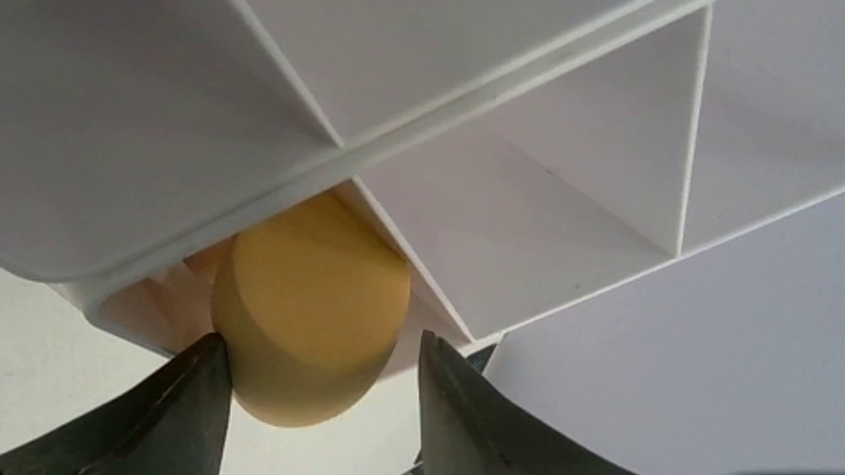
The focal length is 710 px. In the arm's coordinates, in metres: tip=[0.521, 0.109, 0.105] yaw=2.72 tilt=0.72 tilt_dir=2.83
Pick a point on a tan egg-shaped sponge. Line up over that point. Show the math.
Tan egg-shaped sponge: at (310, 294)
Spot straight below the gripper: (323, 347)
Gap right in the picture ≈ -0.002 m
Gap up in the picture ≈ 0.019 m
Picture right, in the arm's axes = (cos(yaw), sin(yaw)) = (cos(2.72), sin(2.72)) = (-0.912, 0.409)
Picture up, in the arm's axes = (-sin(yaw), cos(yaw)) = (-0.409, -0.912)
Move = gap right × picture right + gap up × picture up = -0.002 × (-0.912, 0.409) + 0.019 × (-0.409, -0.912) = (-0.006, -0.018) m
Goal = tip + move = (0.521, 0.109) + (-0.006, -0.018) = (0.515, 0.091) m
Length of the move = √((-0.006)² + (-0.018)²) = 0.019 m
Lined up before moving (within 0.02 m)? 0.019 < 0.02, so yes
